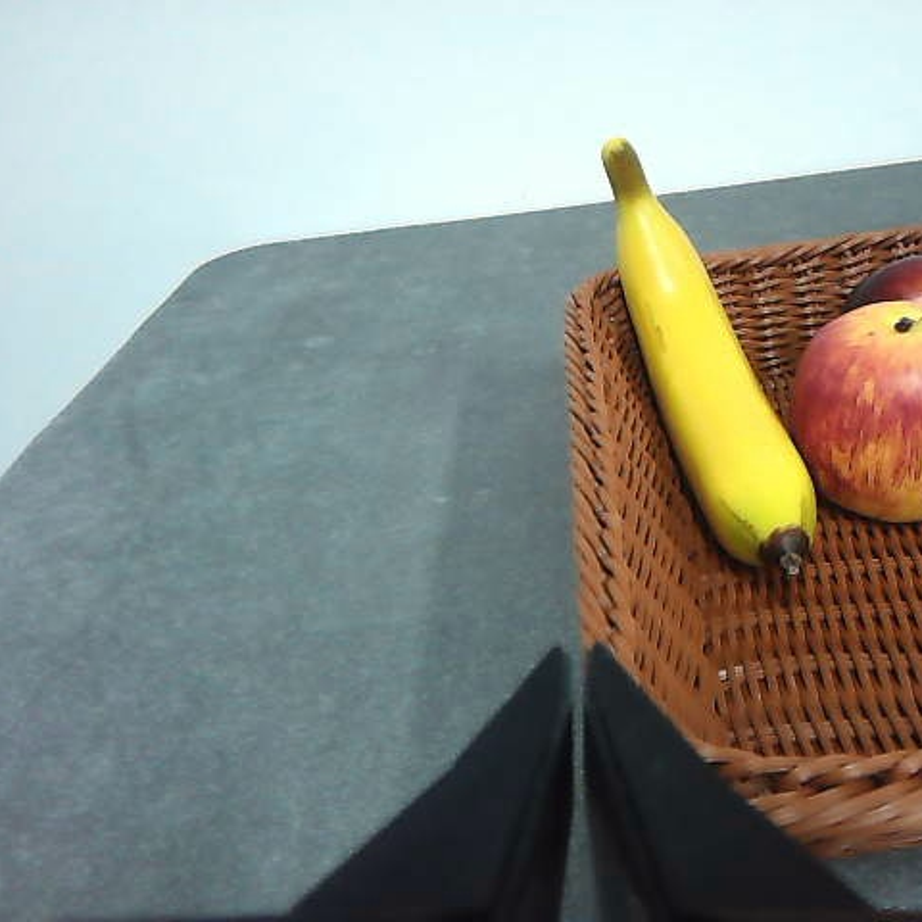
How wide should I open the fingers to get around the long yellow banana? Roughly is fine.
4cm
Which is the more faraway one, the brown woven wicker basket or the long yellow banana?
the long yellow banana
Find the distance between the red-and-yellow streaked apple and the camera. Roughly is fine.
28cm
